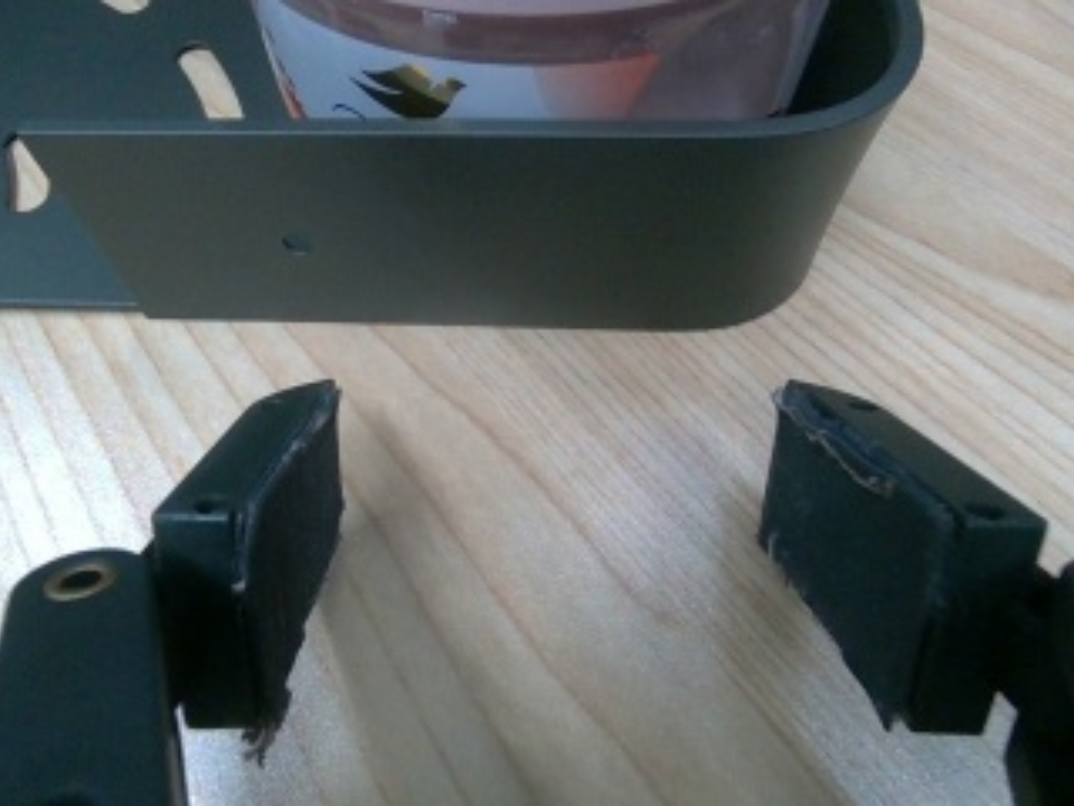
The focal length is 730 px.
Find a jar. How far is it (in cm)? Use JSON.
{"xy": [528, 52], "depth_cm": 8.5}
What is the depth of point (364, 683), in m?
0.098
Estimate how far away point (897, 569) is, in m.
0.067
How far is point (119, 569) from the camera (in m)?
0.062
